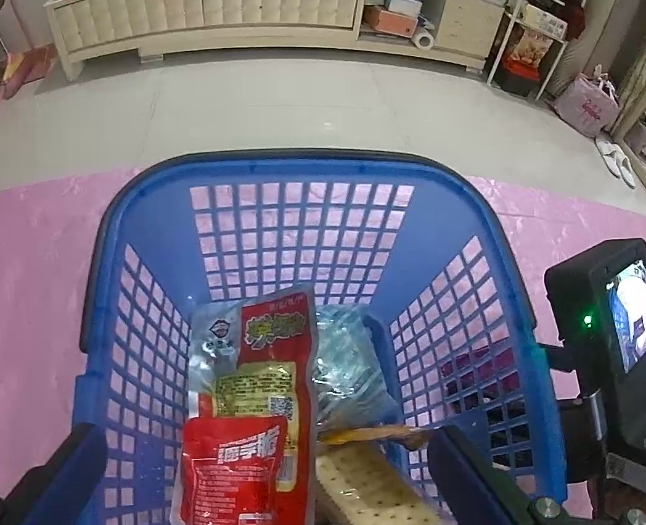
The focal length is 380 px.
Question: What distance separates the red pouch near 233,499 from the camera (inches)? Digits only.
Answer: 6.0

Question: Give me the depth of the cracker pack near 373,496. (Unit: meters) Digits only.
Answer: 0.160

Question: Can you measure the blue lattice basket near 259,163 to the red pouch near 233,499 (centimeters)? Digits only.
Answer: 15.7

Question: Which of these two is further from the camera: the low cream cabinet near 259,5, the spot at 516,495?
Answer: low cream cabinet near 259,5

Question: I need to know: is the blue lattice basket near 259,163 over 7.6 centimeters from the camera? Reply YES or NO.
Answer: YES

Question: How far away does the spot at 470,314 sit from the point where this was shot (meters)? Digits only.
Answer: 0.173

